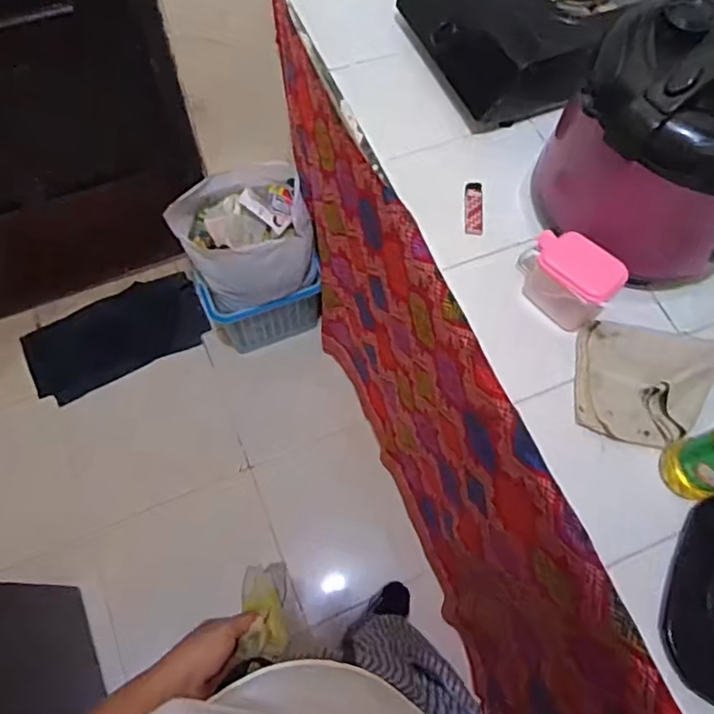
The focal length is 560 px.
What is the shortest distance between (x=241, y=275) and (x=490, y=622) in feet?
2.73

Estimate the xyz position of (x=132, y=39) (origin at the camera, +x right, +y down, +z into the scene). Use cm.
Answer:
(-49.6, -70.1, 122.9)

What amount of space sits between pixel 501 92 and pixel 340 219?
357 mm

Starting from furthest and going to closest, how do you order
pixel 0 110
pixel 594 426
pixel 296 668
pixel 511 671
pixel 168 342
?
pixel 168 342 → pixel 0 110 → pixel 511 671 → pixel 594 426 → pixel 296 668

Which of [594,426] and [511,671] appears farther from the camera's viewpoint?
[511,671]

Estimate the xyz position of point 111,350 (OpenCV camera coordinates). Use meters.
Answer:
(-0.657, -0.019, 1.495)

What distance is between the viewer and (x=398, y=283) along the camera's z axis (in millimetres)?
855

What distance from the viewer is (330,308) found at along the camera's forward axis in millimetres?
1302

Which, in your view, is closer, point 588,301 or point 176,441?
point 588,301

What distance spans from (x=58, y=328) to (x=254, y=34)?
0.91 m

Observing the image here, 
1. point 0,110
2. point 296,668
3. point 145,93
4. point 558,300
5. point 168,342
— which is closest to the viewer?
point 296,668

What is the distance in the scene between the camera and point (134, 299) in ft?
4.93

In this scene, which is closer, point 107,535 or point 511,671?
point 511,671

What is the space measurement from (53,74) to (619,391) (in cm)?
124.6

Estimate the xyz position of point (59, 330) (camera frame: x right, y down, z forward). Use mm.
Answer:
(-784, -70, 1468)

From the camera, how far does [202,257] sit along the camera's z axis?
1201mm

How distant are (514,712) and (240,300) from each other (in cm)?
97.1

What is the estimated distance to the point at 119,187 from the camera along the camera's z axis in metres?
1.43

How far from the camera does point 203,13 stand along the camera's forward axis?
0.94 m

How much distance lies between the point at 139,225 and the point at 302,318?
536mm

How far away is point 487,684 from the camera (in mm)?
1108

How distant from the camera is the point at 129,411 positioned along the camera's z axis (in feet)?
5.35

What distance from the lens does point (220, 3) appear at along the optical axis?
939mm
